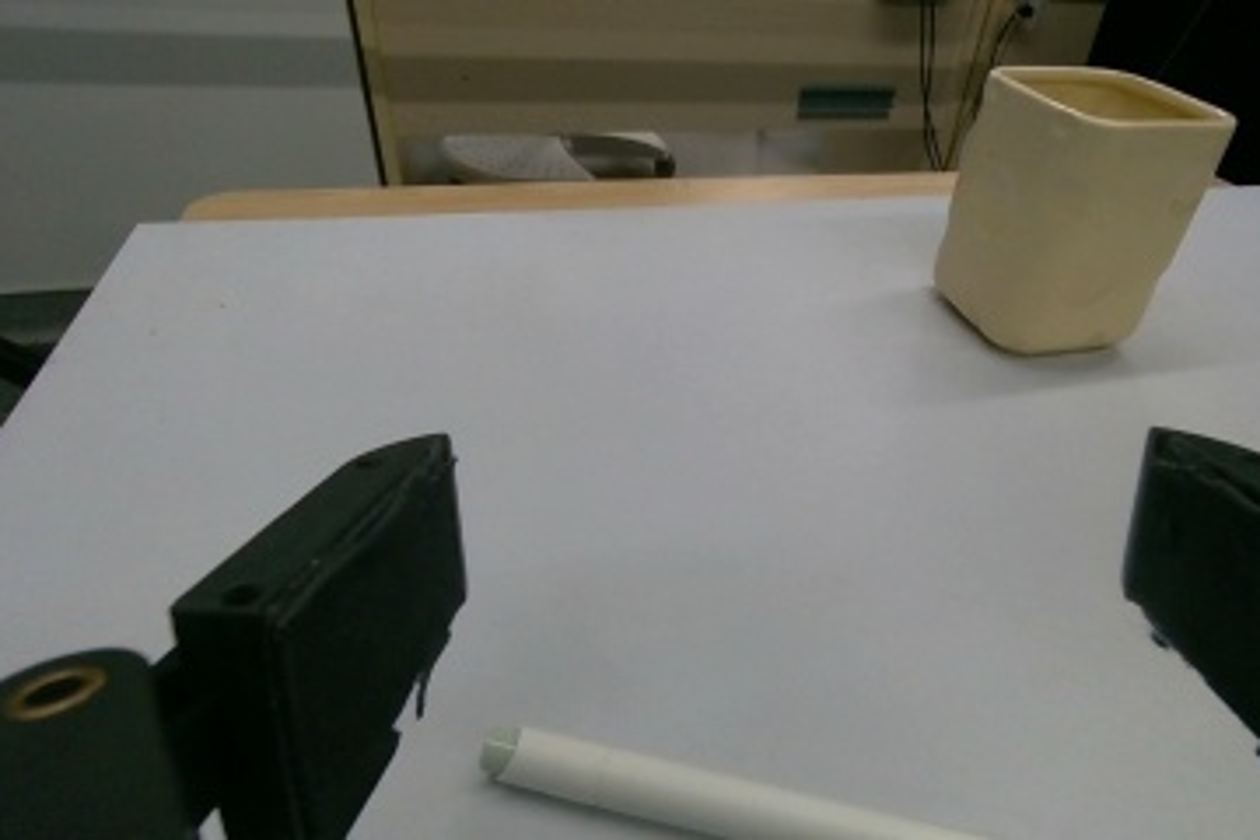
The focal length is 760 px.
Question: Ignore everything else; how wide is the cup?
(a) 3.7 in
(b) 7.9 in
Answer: (a)

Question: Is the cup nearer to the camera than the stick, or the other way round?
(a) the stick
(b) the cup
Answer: (a)

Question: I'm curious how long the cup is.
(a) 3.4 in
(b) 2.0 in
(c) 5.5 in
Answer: (c)

